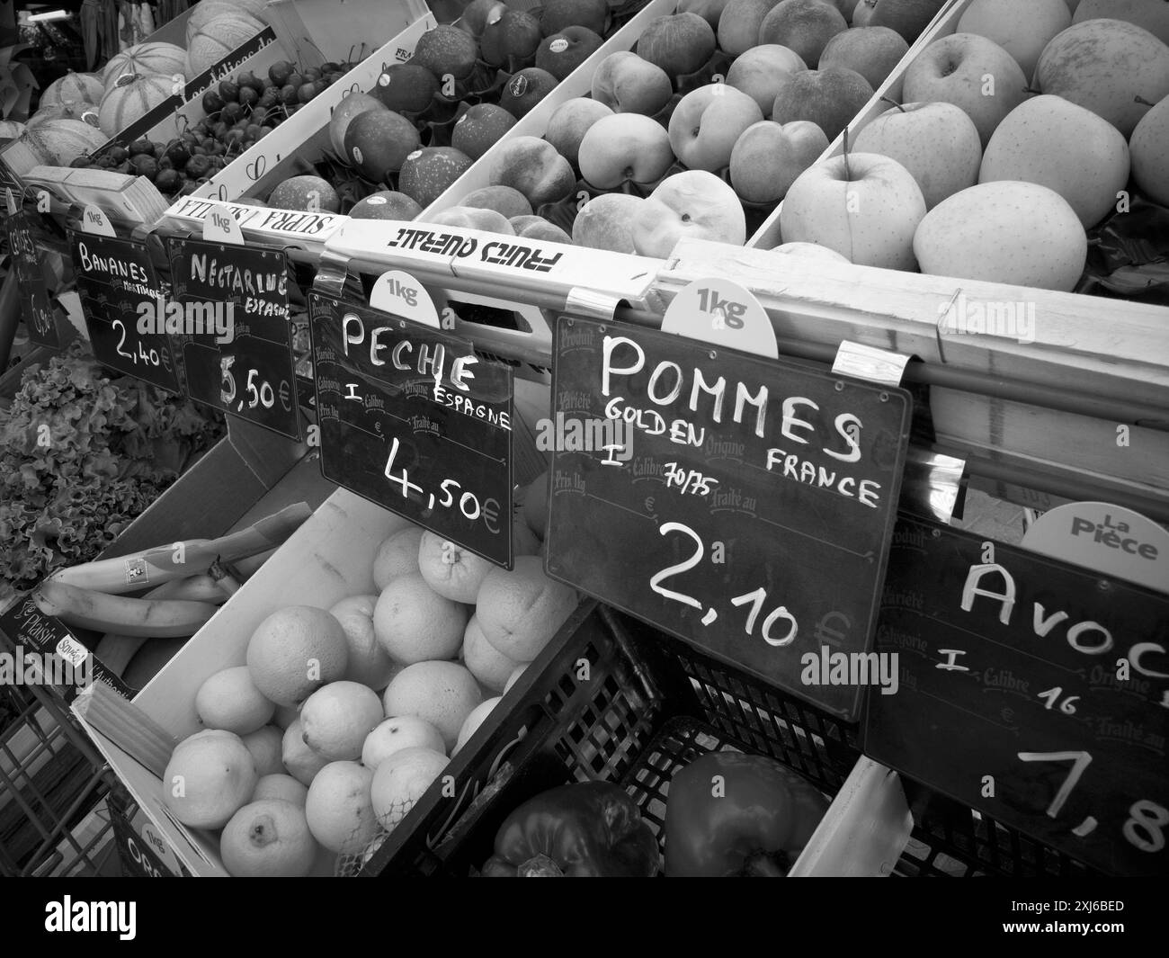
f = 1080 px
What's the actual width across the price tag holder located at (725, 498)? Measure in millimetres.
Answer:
Edge to edge, the price tag holder located at (725, 498) spans 179 millimetres.
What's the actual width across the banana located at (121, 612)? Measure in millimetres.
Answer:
Edge to edge, the banana located at (121, 612) spans 31 millimetres.
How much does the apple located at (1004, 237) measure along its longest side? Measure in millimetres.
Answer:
Along its longest axis, the apple located at (1004, 237) measures 79 millimetres.
